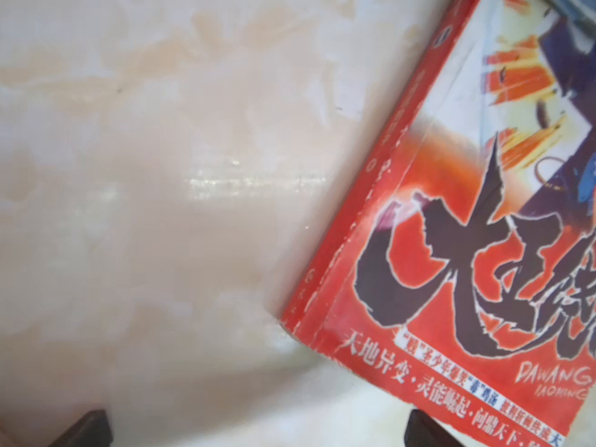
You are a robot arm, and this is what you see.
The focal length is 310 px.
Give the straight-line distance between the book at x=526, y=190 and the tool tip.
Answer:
The book at x=526, y=190 is 126 mm away.
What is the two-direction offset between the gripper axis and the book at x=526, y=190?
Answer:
It's 102 mm right and 54 mm up in the gripper's frame.
